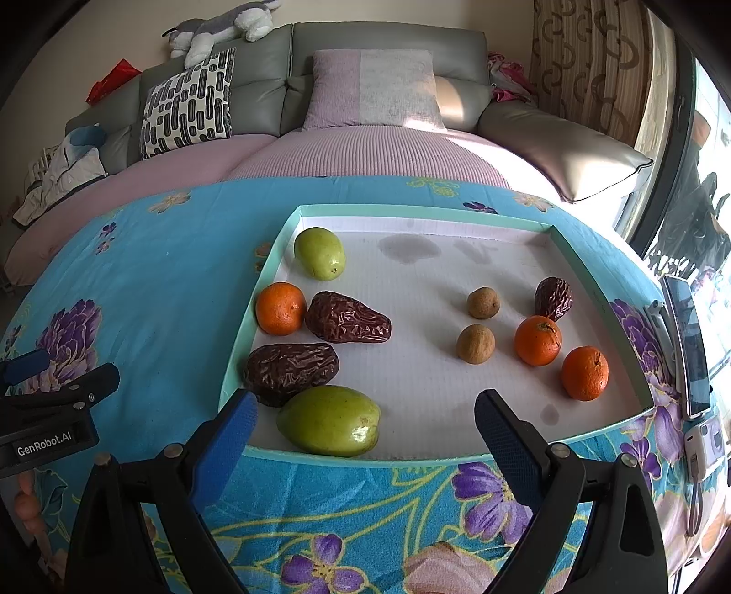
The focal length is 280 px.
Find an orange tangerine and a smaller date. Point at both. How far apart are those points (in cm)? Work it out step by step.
Orange tangerine: pixel (280, 309), depth ≈ 17.6 cm
Smaller date: pixel (554, 298), depth ≈ 18.8 cm
Difference across the image ≈ 20.8 cm
Depth difference = 18.8 − 17.6 = 1.2 cm
Distance = √(difference across the image² + depth difference²) = √(20.8² + 1.2²) = 20.8 cm
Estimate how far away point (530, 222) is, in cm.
26.5
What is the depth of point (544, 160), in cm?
49.8
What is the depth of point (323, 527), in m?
0.113
